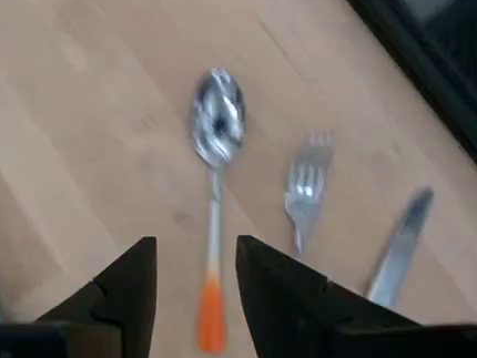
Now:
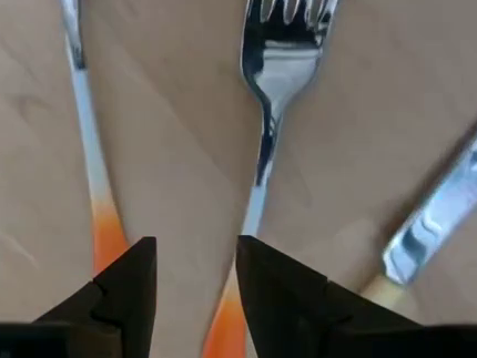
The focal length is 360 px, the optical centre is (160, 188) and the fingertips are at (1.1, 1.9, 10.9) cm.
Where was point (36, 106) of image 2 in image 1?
[186, 219]
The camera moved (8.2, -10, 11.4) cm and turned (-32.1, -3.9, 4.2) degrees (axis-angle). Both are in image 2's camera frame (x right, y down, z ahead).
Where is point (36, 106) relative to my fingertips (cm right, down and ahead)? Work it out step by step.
Match in image 1: (186, 219)
Lens distortion: small
Without the rotation = (186, 219) rotated by (32.1, 3.9, -4.2) degrees = (210, -1)
Shift in x = 210 − 36 = 174 px
Pixels from centre = 210 − 160 = 50 px
Depth = (focal length × move right − pixels from centre × move ahead) ÷ shift = (360 × 8.2 − 50 × 11.4) ÷ 174 = (2952 − 570) ÷ 174 = 2382 ÷ 174 = 13.7 cm
Right of the camera = (x − centre x) × depth ÷ focal length = (36 − 160) × 13.7 ÷ 360 = -4.7 cm
Down from the camera = (y − centre y) × depth ÷ focal length = (106 − 188) × 13.7 ÷ 360 = -3.1 cm
Offset = (right, down, depth) − fingertips = (-4.7, -3.1, 13.7) − (1.1, 1.9, 10.9) = (-5.8, -5.0, 2.8) cm
Between the fingers? no
